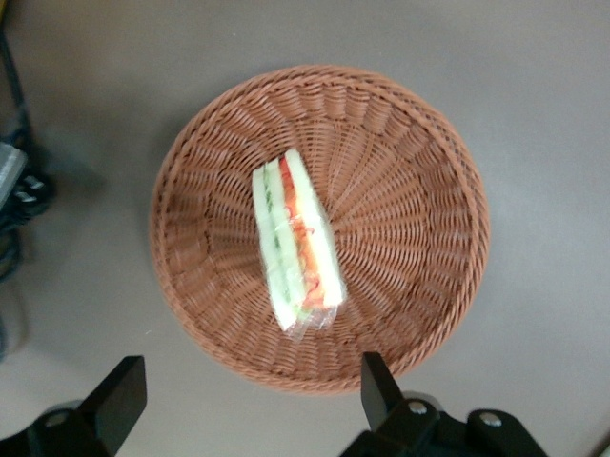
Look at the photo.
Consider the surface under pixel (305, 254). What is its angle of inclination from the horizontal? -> about 37 deg
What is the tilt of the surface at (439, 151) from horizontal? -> about 68 deg
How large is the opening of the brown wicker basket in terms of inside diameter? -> about 27.4 cm
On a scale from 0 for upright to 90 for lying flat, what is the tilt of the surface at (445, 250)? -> about 26 deg
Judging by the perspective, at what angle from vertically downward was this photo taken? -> about 12 deg
